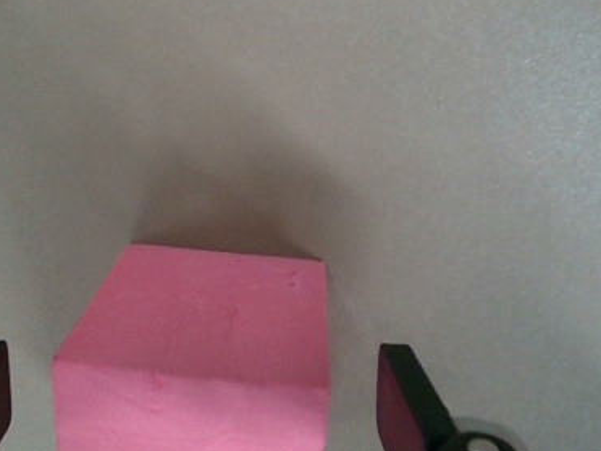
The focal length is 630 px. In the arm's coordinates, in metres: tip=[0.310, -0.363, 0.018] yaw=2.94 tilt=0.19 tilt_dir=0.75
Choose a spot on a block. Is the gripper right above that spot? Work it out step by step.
Block: at (196, 395)
Going straight down, the gripper lands at: (193, 379)
Gap right in the image ≈ 0.007 m
Gap up in the image ≈ 0.017 m (measured parallel to the ground, though from here the point appears below the landing spot)
Image right, in the arm's axes = (cos(yaw), sin(yaw)) = (cos(2.94), sin(2.94)) = (-0.980, 0.200)
Image up, in the arm's axes = (-sin(yaw), cos(yaw)) = (-0.200, -0.980)
Move = gap right × image right + gap up × image up = 0.007 × (-0.980, 0.200) + 0.017 × (-0.200, -0.980) = (-0.010, -0.015) m
New position = tip + move = (0.310, -0.363) + (-0.010, -0.015) = (0.300, -0.378) m
Distance to move = √((-0.010)² + (-0.015)²) = 0.018 m
Lined up (within 0.02 m)? 0.018 < 0.02, so yes
